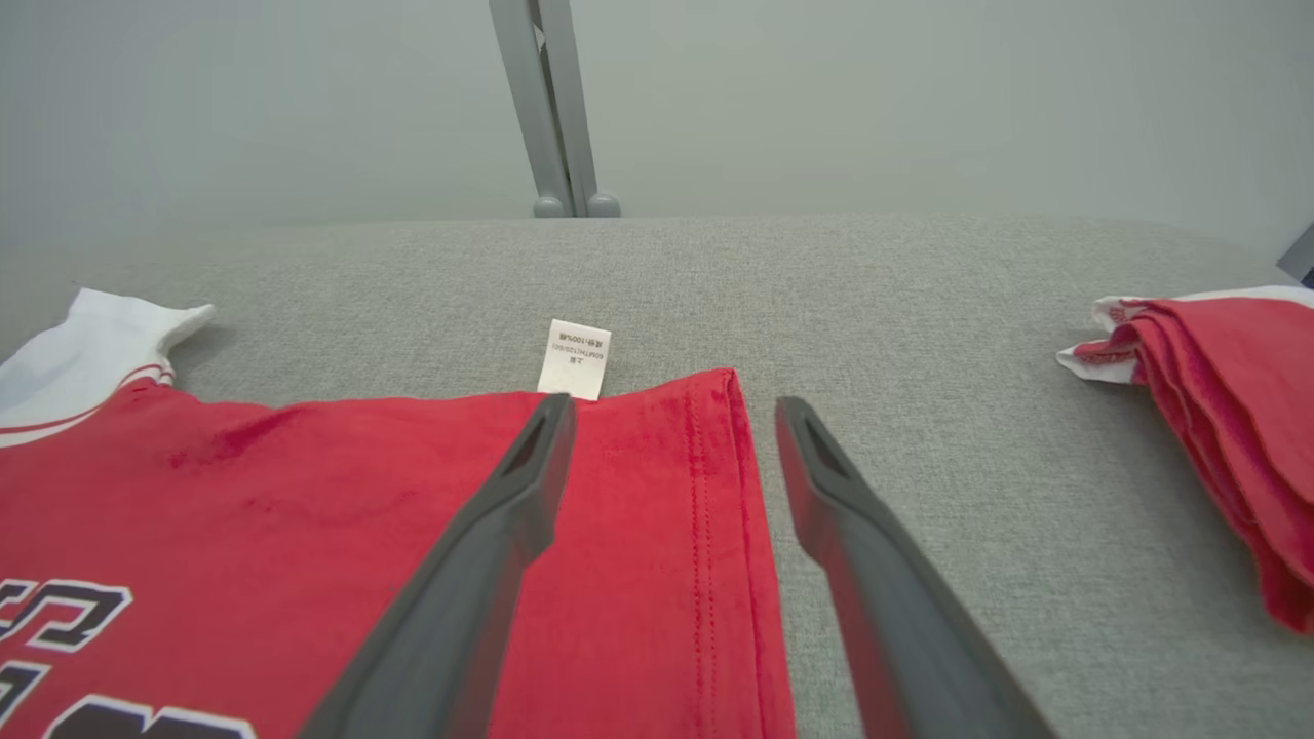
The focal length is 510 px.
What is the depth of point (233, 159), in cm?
61.1
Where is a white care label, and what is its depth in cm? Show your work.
Position in the image: (575, 360)
Opposite edges: (545, 354), (604, 367)
Span in the image = sqrt((604 - 545)^2 + (367 - 354)^2) = 60 px
Actual span ≈ 2.6 cm
Distance from the camera = focal length * actual span / span in the image = 510 * 2.6 / 60 = 22.1 cm
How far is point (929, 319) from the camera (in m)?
0.249
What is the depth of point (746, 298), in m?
0.265
